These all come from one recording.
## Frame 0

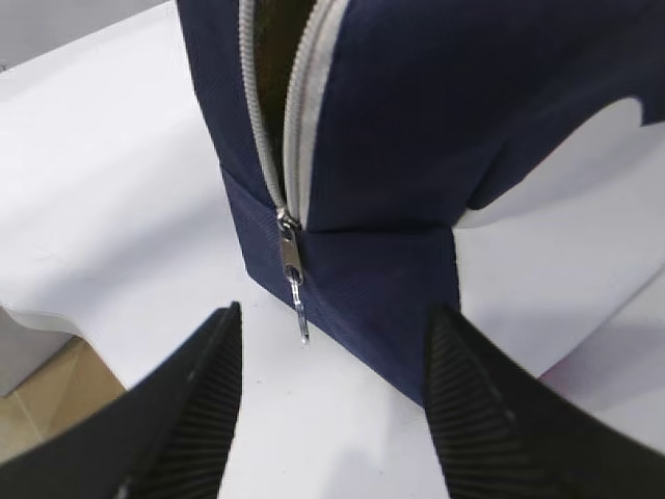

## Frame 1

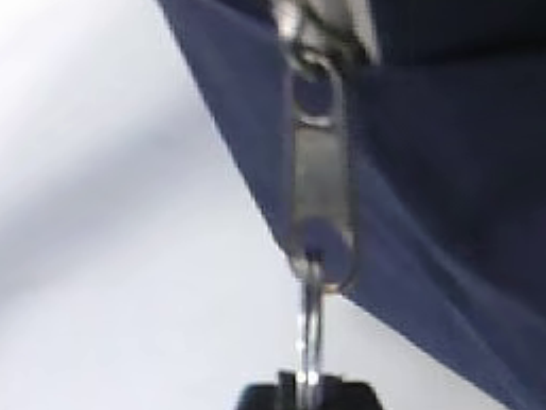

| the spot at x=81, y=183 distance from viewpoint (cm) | 28.7 |
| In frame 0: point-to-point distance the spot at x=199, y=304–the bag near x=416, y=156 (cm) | 19.0 |
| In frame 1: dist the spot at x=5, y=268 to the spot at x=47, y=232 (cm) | 1.4 |
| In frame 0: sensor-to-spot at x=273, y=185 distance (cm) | 16.3 |
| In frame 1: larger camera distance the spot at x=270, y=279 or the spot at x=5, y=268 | spot at x=5, y=268 |
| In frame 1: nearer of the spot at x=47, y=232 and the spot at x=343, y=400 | spot at x=343, y=400 |
